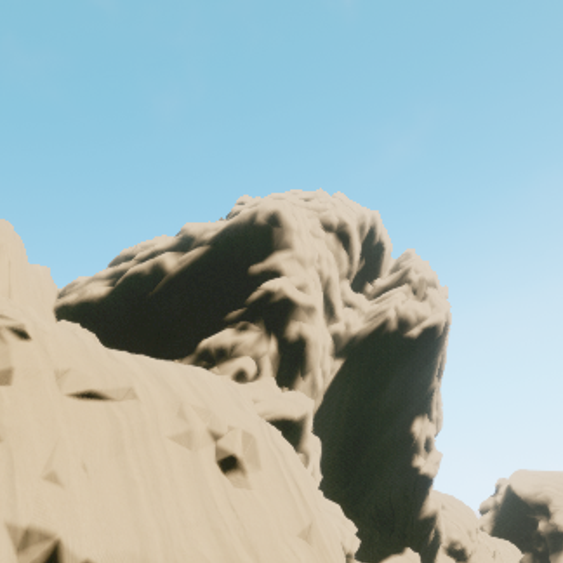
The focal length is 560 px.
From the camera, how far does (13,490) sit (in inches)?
399

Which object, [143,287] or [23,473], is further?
[143,287]

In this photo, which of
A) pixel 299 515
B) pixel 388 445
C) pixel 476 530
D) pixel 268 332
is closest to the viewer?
pixel 299 515

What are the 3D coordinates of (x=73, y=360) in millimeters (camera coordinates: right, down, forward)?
(-5451, 2134, 14241)

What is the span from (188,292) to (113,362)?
17032 millimetres

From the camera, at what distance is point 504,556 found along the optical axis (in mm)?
62328

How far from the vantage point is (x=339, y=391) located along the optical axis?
37.8m

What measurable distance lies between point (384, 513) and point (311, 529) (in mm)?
30732

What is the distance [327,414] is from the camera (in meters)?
36.7

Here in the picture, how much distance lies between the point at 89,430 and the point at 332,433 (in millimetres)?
27625

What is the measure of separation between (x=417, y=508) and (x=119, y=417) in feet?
123

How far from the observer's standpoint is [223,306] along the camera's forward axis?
32.1 meters

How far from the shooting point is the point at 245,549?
1273 cm

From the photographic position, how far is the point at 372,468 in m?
40.5

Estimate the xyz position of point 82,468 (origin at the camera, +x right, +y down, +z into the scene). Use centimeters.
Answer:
(-432, 409, 1159)

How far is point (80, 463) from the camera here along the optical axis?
38.2ft

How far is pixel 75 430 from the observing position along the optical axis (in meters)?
12.3

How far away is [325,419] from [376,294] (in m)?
12.3

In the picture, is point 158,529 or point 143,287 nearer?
point 158,529

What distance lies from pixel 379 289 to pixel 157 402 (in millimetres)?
32324

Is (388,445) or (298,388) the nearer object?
(298,388)

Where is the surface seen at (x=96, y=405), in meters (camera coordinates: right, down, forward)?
(-4.63, 3.16, 13.49)

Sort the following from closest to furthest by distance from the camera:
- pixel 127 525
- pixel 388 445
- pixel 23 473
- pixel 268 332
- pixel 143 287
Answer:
pixel 23 473
pixel 127 525
pixel 268 332
pixel 143 287
pixel 388 445
